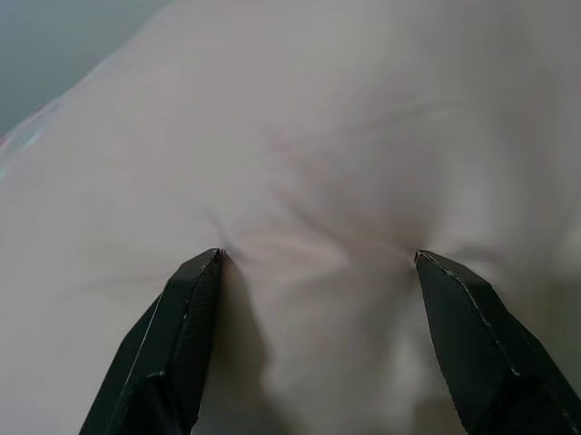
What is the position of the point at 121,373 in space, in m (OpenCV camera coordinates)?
(-0.031, 0.030, 0.067)

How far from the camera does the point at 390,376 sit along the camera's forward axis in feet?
0.311

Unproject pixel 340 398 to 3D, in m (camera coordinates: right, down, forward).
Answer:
(0.012, 0.046, 0.091)

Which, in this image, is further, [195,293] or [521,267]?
[521,267]

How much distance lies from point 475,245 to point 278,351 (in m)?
0.065

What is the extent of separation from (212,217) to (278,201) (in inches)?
0.83

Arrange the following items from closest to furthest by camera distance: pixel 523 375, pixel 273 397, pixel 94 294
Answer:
pixel 523 375, pixel 273 397, pixel 94 294

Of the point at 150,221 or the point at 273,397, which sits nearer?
the point at 273,397

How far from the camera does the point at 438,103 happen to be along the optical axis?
0.357 ft

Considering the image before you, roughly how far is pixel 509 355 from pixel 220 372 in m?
0.066

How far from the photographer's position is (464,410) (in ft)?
0.266

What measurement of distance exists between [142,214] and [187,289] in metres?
0.045

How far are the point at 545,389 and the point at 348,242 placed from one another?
0.055 metres

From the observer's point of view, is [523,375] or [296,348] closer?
[523,375]

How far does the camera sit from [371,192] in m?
0.108

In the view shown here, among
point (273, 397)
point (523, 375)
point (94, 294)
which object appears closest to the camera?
point (523, 375)

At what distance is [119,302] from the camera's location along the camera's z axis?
0.110 metres

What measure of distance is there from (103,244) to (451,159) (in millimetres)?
110

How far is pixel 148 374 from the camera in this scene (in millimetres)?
67

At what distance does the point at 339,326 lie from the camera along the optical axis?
9.6 cm

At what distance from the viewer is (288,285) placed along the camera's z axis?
0.327 ft

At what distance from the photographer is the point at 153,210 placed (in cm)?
11.7

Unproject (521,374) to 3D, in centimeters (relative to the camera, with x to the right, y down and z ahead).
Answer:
(4.1, 2.9, 6.6)
